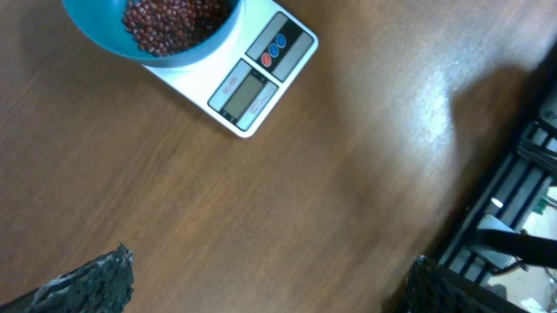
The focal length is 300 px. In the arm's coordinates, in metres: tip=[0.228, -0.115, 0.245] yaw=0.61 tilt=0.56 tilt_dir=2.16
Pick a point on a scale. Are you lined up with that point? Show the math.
Scale: pixel (234, 83)
Spot straight below the gripper: (270, 215)
Offset right in the image ≈ -0.043 m
Offset up in the image ≈ 0.152 m
Image right, in the arm's axes = (cos(yaw), sin(yaw)) = (cos(0.61), sin(0.61)) = (0.820, 0.573)
Image up, in the arm's axes = (-sin(yaw), cos(yaw)) = (-0.573, 0.820)
Move = offset right × image right + offset up × image up = -0.043 × (0.820, 0.573) + 0.152 × (-0.573, 0.820) = (-0.122, 0.100) m
Target = tip + move = (0.228, -0.115) + (-0.122, 0.100) = (0.106, -0.015) m
Distance to move = √((-0.122)² + 0.100²) = 0.158 m
Lined up (within 0.02 m)? 0.158 ≥ 0.02, so no
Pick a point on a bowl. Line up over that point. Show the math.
Bowl: pixel (94, 14)
Spot straight below the gripper: (270, 215)
Offset right in the image ≈ -0.173 m
Offset up in the image ≈ 0.197 m
Image right, in the arm's axes = (cos(yaw), sin(yaw)) = (cos(0.61), sin(0.61)) = (0.820, 0.573)
Image up, in the arm's axes = (-sin(yaw), cos(yaw)) = (-0.573, 0.820)
Move = offset right × image right + offset up × image up = -0.173 × (0.820, 0.573) + 0.197 × (-0.573, 0.820) = (-0.255, 0.062) m
Target = tip + move = (0.228, -0.115) + (-0.255, 0.062) = (-0.027, -0.053) m
Distance to move = √((-0.255)² + 0.062²) = 0.262 m
Lined up before the move (within 0.02 m)? 0.262 ≥ 0.02, so no
